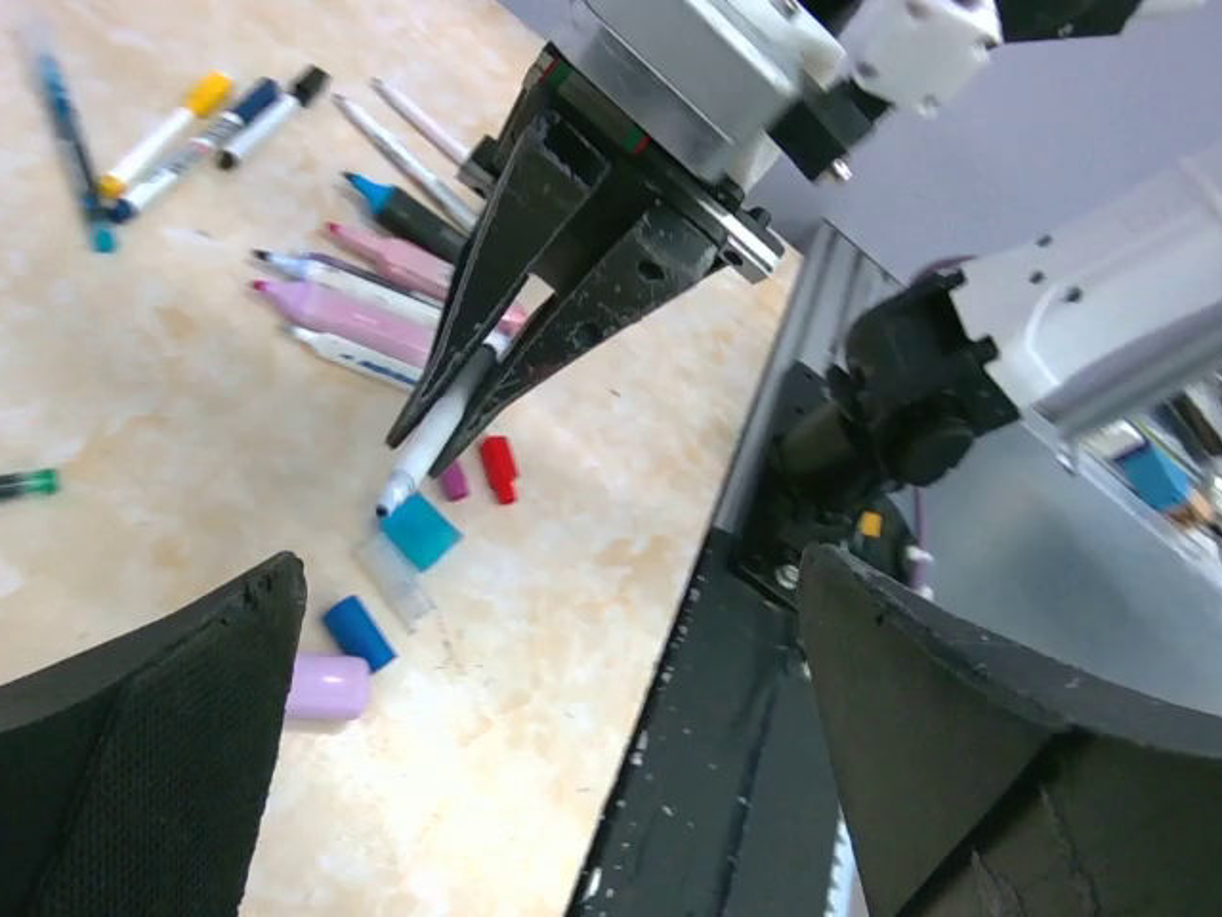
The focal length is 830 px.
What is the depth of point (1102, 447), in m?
0.79
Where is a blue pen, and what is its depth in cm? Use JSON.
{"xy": [75, 134], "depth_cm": 36.5}
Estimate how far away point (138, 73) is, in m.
0.41
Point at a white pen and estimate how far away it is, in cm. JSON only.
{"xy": [400, 157], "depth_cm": 46.9}
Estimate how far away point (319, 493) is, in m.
0.35
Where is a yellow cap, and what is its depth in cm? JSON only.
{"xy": [209, 94], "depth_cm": 41.6}
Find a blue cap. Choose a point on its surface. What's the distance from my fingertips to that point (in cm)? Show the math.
Where the fingertips would meet: pixel (557, 566), depth ≈ 14.9 cm
Blue cap: pixel (350, 625), depth ≈ 32.1 cm
Ahead = object depth − fingertip depth = 32.1 − 14.9 = 17.2 cm
Right of the fingertips ≈ -8.1 cm
Down from the fingertips ≈ 4.6 cm
Distance = √(ahead² + right² + down²) = √(17.2² + (-8.1)² + 4.6²) = 19.6 cm
